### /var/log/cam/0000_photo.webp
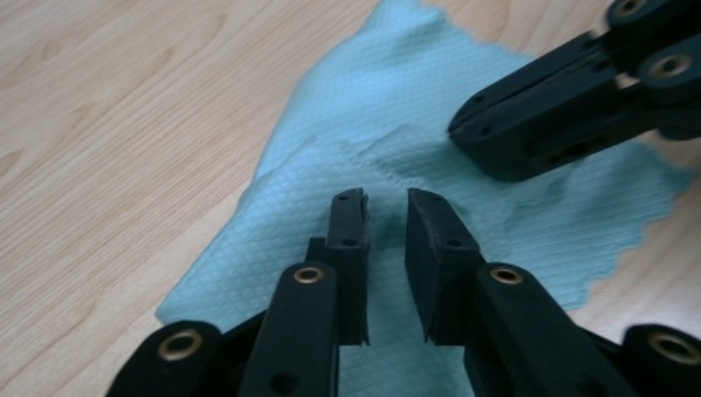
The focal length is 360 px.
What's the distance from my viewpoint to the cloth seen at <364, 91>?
Somewhere near 14.3 cm.

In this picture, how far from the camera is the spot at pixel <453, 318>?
Roughly 7.2 cm from the viewpoint.

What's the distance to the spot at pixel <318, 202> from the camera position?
Roughly 9.7 cm.

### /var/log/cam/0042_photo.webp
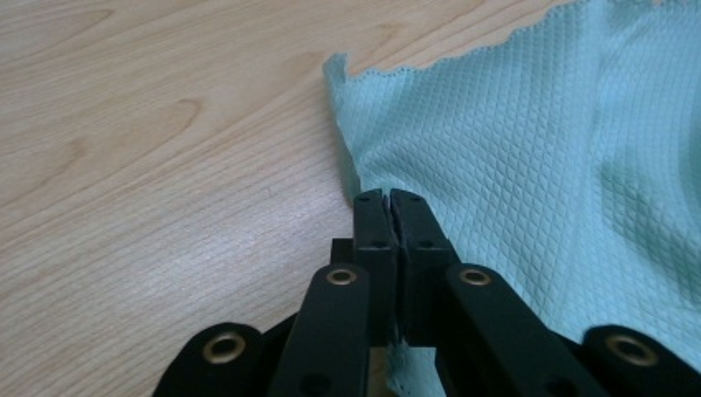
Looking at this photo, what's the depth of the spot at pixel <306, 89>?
Roughly 13.7 cm.

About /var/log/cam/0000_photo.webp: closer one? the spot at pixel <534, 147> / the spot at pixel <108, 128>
Pretty sure it's the spot at pixel <534, 147>.

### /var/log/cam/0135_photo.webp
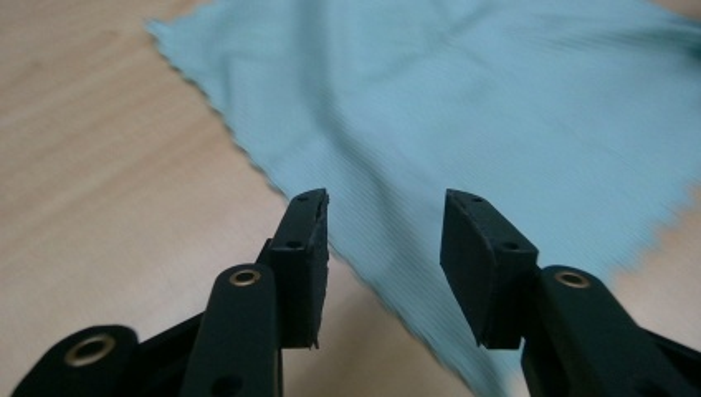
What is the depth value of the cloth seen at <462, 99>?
The cloth seen at <462, 99> sits about 17.4 cm away.

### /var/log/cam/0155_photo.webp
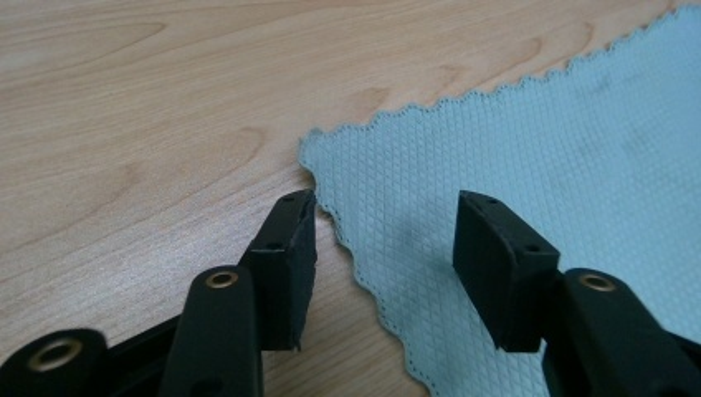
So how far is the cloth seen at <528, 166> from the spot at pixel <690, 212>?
Roughly 6.3 cm in a straight line.

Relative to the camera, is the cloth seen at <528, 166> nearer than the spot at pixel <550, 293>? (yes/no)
no

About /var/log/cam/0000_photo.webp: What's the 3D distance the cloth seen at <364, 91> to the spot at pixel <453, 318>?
Around 9.9 cm.

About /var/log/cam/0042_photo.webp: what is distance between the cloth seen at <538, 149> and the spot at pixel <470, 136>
I'd say 1.9 cm.

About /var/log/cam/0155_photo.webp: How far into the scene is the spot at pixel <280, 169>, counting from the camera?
Approximately 12.1 cm.

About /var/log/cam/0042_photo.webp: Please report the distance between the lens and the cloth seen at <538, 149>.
It's roughly 10.1 cm from the lens.

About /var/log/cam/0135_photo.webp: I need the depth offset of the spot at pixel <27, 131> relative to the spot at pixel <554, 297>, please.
The gap is 11.1 cm.

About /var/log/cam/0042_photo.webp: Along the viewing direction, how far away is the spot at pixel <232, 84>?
13.8 cm.

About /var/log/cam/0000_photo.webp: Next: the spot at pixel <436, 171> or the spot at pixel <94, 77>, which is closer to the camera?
The spot at pixel <436, 171> is in front.

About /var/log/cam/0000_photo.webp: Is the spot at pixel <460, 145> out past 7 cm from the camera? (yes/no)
yes

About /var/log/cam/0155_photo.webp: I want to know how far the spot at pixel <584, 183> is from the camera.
Depth: 13.3 cm.

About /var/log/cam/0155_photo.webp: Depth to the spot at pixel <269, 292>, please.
Its depth is about 7.1 cm.

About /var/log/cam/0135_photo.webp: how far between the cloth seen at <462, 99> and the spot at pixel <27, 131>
roughly 21.1 cm

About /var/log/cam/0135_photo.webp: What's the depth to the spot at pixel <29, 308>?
Depth: 13.1 cm.

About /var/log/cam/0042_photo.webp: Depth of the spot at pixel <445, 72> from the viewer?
I'd estimate 12.5 cm.

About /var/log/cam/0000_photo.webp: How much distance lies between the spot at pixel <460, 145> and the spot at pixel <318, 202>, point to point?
roughly 4.2 cm

